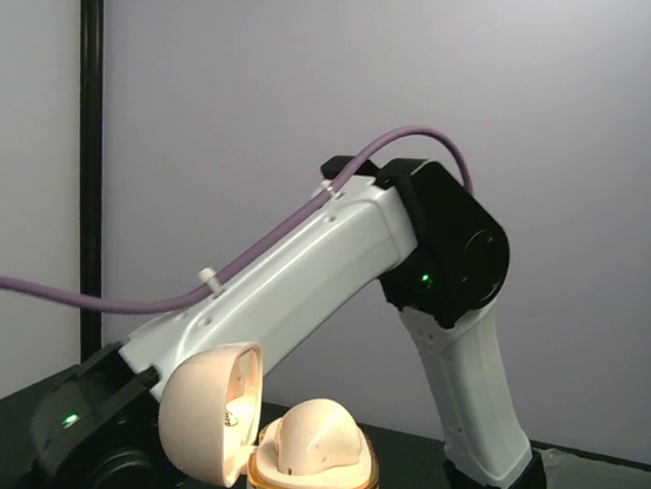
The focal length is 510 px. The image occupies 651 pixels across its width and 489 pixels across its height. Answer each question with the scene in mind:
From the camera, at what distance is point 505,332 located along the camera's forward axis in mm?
791

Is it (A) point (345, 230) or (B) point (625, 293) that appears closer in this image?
(A) point (345, 230)

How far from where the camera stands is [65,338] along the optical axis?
0.95m

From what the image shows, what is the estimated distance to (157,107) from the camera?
0.91m

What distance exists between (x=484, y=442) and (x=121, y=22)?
0.89m

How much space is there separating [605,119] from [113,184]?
82.6 centimetres

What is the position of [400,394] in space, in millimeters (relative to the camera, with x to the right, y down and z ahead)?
(121, 242, 832)

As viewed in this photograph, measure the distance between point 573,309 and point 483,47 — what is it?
1.322ft

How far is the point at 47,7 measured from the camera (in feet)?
2.71

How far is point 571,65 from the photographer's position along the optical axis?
717mm

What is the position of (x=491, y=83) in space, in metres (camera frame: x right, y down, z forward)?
(0.240, -0.234, 0.750)

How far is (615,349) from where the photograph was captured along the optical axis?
29.54 inches

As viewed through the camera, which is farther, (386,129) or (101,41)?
(101,41)

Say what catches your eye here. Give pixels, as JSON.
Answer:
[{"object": "charging case", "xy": [311, 477]}]

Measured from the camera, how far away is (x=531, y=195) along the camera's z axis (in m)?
0.76

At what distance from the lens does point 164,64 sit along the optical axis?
893 mm

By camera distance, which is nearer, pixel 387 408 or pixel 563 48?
pixel 563 48

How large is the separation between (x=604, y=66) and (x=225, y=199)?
60.8 centimetres
